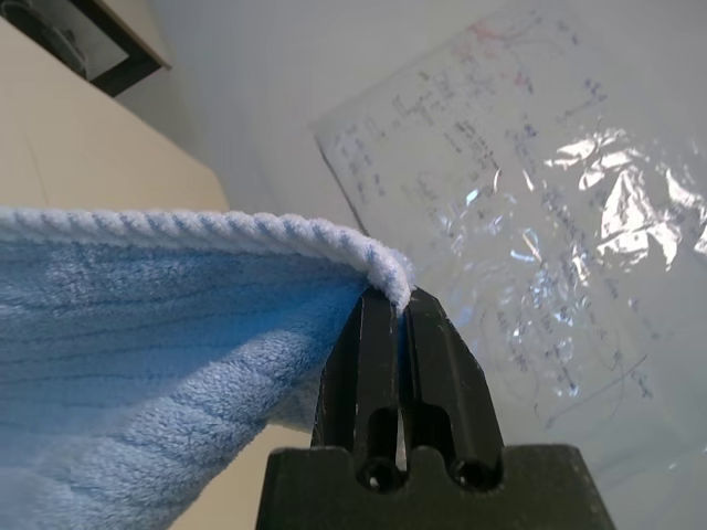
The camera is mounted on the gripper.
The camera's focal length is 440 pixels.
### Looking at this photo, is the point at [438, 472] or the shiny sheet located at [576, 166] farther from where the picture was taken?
shiny sheet located at [576, 166]

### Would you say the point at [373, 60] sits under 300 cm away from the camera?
Yes

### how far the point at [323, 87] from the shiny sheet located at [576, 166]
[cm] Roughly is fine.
85

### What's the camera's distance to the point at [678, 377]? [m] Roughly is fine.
1.09

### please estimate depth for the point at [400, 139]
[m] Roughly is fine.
1.40

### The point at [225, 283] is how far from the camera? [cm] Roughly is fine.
14

